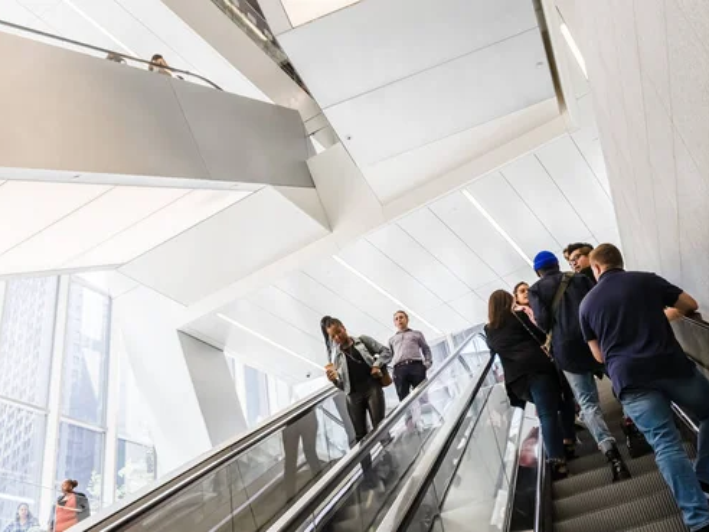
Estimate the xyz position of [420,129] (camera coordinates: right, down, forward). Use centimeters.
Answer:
(93, -194, 919)

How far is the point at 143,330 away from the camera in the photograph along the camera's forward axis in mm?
13526

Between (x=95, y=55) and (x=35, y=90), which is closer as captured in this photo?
(x=35, y=90)

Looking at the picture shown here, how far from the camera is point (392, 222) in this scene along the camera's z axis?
37.1 ft

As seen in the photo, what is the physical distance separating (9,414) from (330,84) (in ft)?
27.7

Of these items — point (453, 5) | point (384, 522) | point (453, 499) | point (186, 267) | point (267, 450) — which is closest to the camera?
point (384, 522)

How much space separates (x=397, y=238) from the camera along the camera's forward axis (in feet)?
38.5

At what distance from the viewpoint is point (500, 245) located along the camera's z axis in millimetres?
12308

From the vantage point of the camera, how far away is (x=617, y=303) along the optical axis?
3.44m

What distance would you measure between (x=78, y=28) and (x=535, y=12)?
881 centimetres

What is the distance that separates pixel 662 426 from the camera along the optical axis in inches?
131

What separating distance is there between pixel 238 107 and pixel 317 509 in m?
7.51

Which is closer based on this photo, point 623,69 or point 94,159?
point 623,69

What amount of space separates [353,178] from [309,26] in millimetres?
5206

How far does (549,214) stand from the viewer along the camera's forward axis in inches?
448

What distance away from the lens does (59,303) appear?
14.2 meters

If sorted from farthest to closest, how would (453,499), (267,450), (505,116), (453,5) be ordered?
(505,116) → (453,5) → (267,450) → (453,499)

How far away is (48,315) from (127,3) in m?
6.74

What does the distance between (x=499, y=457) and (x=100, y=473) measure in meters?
11.0

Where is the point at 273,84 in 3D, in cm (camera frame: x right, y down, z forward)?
(-166, -371, 1325)

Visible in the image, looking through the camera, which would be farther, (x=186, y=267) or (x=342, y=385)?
(x=186, y=267)

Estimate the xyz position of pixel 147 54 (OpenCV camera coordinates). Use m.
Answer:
(-4.01, -4.11, 12.58)

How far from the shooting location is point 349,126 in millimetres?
8734
